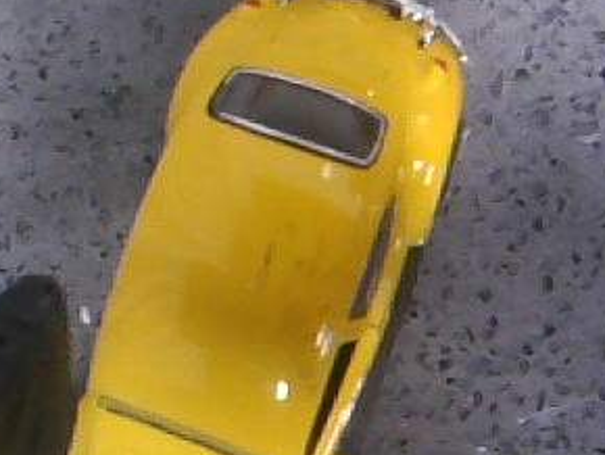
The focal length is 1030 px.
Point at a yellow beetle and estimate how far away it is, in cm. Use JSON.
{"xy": [284, 218], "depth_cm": 13.9}
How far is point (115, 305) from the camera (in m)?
0.14
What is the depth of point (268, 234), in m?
0.14
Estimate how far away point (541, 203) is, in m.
0.17
